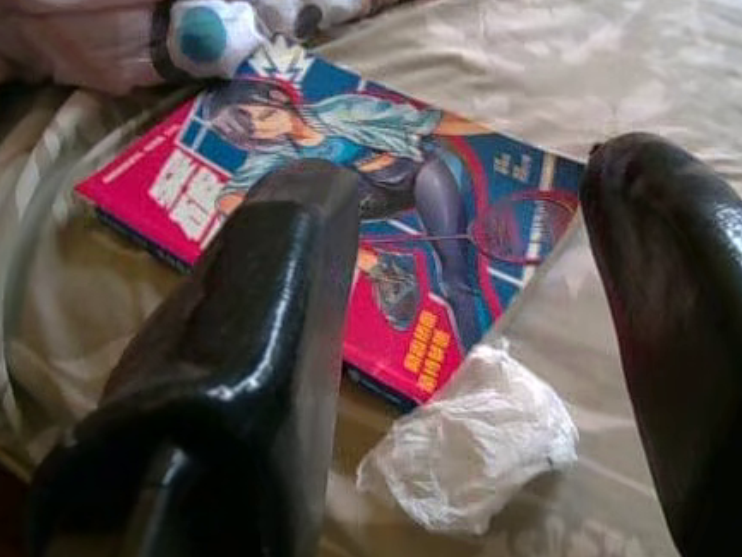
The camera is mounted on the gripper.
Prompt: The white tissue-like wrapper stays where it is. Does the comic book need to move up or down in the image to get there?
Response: Down.

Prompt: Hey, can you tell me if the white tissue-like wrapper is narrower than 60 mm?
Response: Yes.

